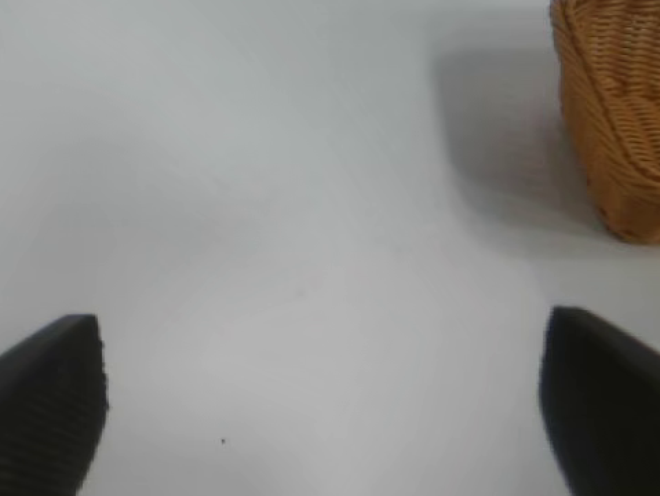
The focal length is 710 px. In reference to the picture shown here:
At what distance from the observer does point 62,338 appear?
10.8 cm

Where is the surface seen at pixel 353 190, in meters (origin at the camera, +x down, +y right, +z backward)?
(-0.039, 0.016, -0.483)

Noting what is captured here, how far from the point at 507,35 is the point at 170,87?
283mm

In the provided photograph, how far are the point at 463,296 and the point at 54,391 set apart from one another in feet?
1.15

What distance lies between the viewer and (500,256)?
453 millimetres

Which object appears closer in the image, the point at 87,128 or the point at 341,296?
the point at 341,296

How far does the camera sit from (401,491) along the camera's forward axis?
0.36 meters

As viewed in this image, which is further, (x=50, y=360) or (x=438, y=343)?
(x=438, y=343)

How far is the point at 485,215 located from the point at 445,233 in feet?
0.11

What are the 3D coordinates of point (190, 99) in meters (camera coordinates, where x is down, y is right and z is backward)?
(-0.112, -0.105, -0.532)

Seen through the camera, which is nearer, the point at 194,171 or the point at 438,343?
the point at 438,343

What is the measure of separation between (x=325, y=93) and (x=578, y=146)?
7.43 inches

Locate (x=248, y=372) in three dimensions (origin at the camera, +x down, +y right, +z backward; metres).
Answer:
(0.068, -0.045, -0.396)

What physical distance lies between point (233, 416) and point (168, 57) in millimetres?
311

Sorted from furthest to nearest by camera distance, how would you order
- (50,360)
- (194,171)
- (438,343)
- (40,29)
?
(40,29) → (194,171) → (438,343) → (50,360)

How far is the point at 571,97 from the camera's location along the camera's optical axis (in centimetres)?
46.3

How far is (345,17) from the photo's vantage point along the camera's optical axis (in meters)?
0.60

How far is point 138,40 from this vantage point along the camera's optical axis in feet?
1.88

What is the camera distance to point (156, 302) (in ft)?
1.38

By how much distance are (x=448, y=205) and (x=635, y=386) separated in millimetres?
389

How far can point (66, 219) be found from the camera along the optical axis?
458 mm

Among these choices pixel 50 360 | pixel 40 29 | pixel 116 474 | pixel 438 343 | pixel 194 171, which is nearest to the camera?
pixel 50 360

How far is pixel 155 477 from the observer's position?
0.36m
